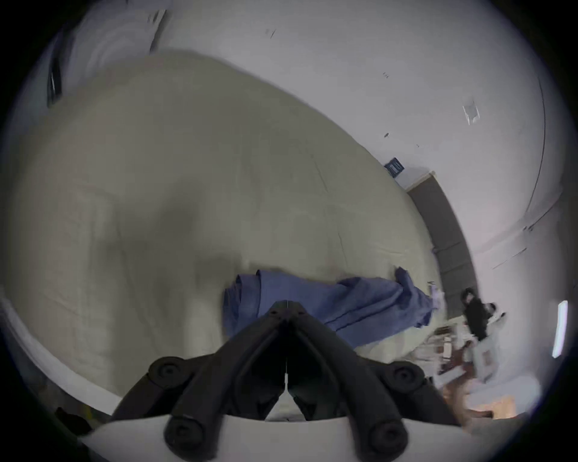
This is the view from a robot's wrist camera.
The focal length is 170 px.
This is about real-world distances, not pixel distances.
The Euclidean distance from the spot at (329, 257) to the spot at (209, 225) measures 7.2 in.
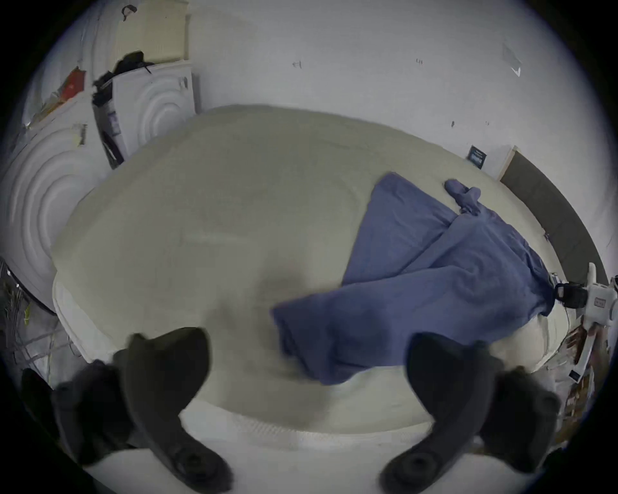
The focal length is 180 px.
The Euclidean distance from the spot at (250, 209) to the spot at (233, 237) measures 2.1 in.
